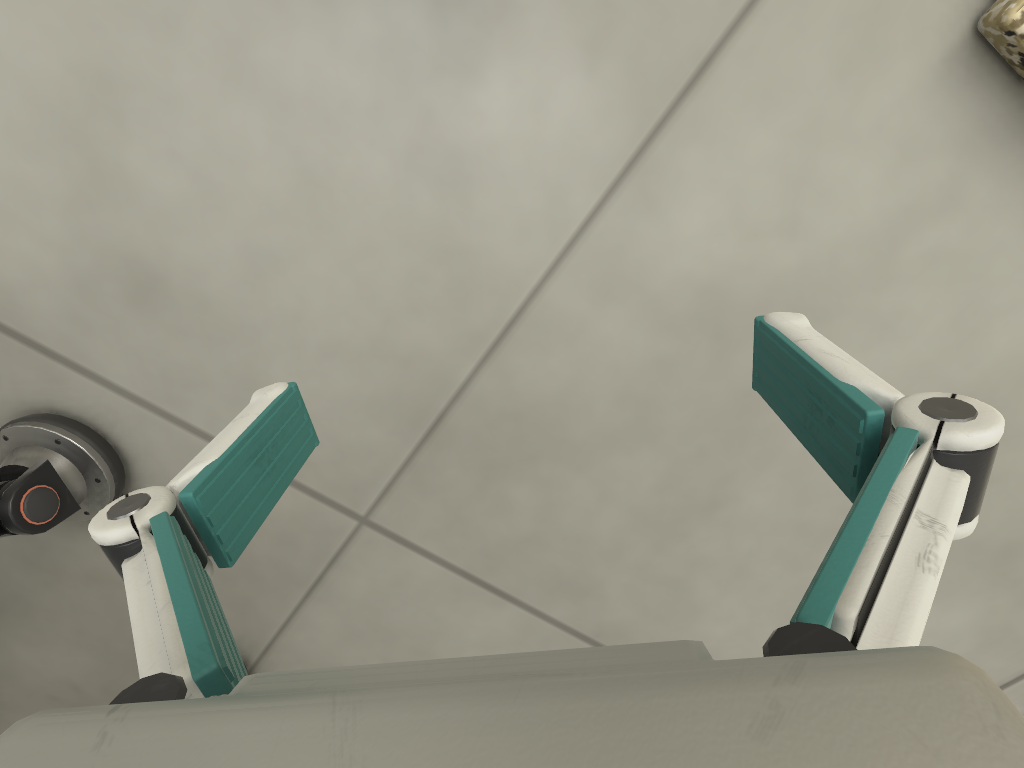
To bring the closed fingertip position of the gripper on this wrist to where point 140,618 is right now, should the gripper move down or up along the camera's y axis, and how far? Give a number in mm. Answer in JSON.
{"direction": "down", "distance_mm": 44}

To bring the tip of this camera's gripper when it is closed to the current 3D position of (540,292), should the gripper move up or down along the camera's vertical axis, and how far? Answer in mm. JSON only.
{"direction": "up", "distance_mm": 61}

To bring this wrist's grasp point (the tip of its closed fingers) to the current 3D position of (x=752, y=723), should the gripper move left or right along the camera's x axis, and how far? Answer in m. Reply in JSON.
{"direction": "right", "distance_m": 0.017}

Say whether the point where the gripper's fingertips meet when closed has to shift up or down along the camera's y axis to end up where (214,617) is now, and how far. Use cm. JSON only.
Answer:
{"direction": "down", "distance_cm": 4.3}

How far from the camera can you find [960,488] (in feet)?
0.309

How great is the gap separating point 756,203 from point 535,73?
6.03 inches

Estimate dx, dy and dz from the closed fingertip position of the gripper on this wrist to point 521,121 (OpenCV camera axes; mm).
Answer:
(3, -153, 139)

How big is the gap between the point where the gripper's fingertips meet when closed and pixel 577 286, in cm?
19.8

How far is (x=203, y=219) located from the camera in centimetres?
34.6

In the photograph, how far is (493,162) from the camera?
32.3 cm

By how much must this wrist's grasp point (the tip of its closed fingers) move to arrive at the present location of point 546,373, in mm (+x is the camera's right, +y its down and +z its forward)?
(22, -7, 213)

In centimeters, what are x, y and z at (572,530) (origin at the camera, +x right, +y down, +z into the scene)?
(5.1, 12.4, 45.1)

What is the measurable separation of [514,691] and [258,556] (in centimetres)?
50.5

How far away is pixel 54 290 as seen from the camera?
37.3 cm

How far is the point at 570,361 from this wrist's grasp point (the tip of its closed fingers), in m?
0.212

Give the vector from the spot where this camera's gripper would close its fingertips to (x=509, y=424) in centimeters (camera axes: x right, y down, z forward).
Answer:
(-0.5, 3.1, 23.4)

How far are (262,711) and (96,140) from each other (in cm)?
40.3

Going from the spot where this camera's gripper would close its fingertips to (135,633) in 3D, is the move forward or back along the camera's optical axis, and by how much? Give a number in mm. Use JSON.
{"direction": "back", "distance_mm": 76}

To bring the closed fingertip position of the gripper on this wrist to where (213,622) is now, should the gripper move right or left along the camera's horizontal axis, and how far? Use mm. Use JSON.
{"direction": "left", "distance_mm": 54}

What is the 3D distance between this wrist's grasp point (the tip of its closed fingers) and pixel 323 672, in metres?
0.119
